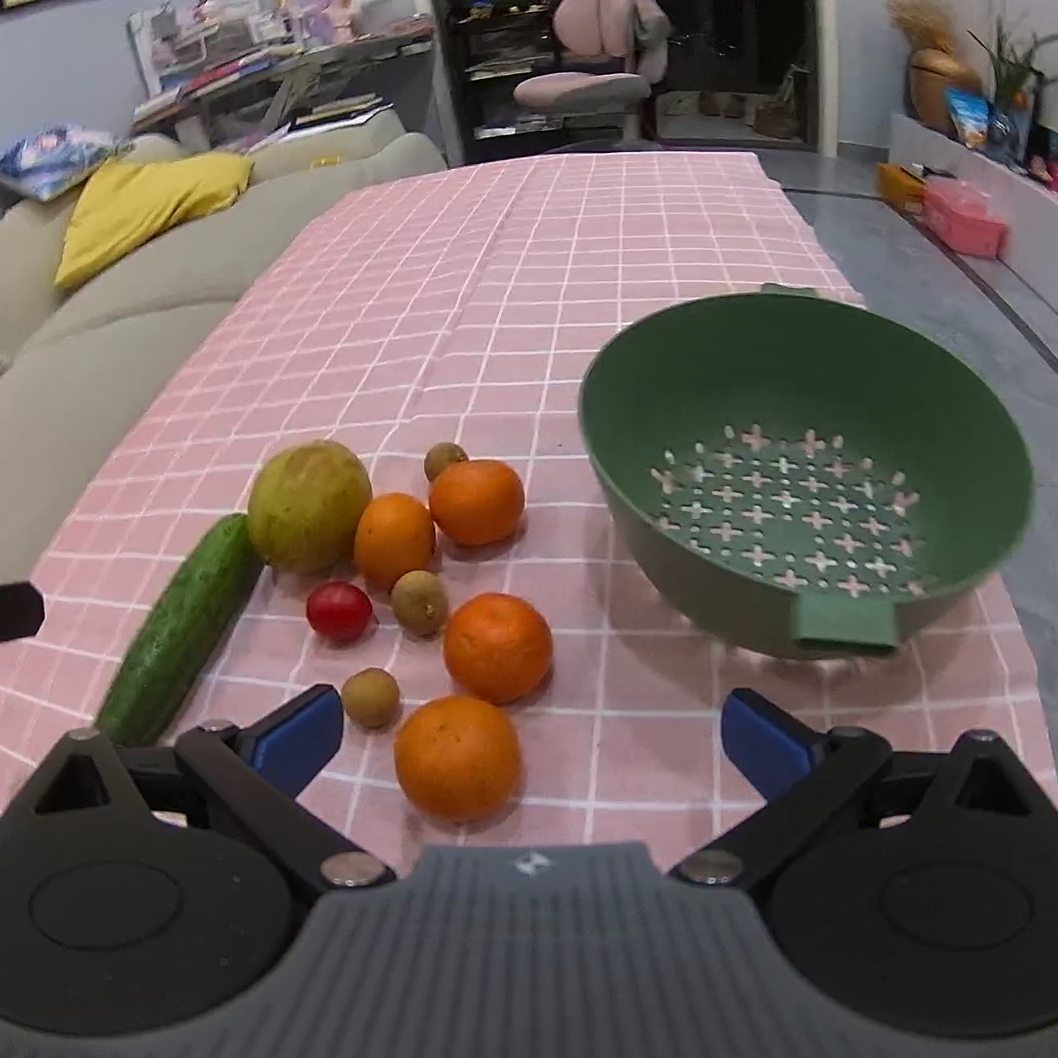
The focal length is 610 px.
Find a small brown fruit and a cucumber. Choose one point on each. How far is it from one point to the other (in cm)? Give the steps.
Small brown fruit: at (418, 601), depth ~ 26.0 cm
Cucumber: at (210, 585), depth ~ 27.4 cm
Offset in the image plane ~ 11.2 cm
Depth offset = 27.4 - 26.0 = 1.4 cm
Total distance = sqrt(offset in the image plane**2 + depth offset**2) = sqrt(11.2**2 + 1.4**2) = 11.3 cm
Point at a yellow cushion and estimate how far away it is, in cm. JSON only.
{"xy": [128, 203], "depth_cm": 93.5}
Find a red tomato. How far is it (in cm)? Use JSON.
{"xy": [337, 608], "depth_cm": 26.3}
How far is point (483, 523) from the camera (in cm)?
28.1
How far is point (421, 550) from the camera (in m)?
0.276
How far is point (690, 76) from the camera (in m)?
2.800
